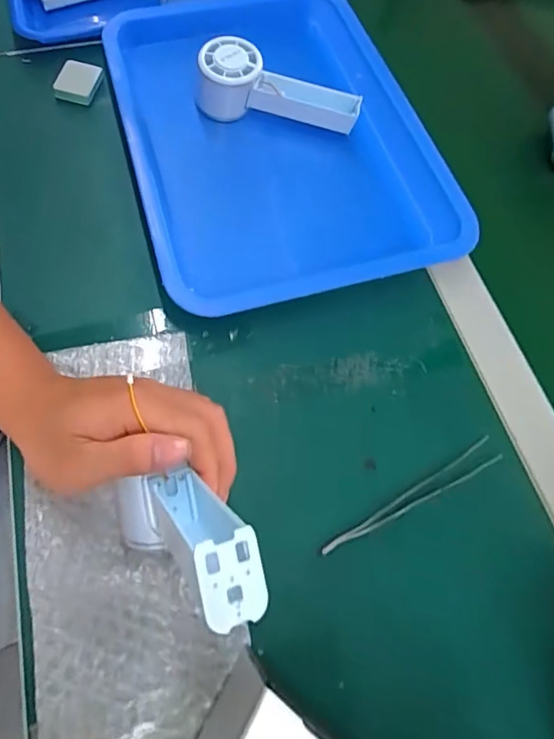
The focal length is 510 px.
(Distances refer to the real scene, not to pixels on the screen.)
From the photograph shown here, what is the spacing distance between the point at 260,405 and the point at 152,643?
0.498 feet

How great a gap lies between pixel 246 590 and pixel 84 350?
0.703ft

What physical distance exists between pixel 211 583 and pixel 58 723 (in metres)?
0.18

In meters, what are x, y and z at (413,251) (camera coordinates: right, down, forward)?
(0.105, -0.100, 0.419)

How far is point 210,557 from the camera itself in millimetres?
227

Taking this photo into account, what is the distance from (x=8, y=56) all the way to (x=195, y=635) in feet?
1.65

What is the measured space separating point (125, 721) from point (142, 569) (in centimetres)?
7.1

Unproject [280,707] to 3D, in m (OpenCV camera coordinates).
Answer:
(-0.006, 0.140, 0.293)

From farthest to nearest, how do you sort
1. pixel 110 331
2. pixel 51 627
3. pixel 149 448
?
pixel 110 331, pixel 51 627, pixel 149 448

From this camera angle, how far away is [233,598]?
0.762ft

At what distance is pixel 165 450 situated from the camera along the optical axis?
294 millimetres

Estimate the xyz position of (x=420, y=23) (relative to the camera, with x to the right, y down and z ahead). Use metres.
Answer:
(0.215, -0.502, 0.669)

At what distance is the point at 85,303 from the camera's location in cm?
40.5

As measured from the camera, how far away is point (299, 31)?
469 mm

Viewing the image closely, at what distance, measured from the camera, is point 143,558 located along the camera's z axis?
0.35 meters

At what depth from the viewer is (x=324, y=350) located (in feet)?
1.36

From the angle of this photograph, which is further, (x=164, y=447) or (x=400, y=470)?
(x=400, y=470)

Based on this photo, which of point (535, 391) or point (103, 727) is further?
point (535, 391)

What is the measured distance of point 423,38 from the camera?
2.238 feet

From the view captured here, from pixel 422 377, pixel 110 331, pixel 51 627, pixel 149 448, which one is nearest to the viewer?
pixel 149 448

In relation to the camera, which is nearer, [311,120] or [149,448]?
[149,448]

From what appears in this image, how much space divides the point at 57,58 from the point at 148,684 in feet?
1.63

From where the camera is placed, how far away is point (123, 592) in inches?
13.49
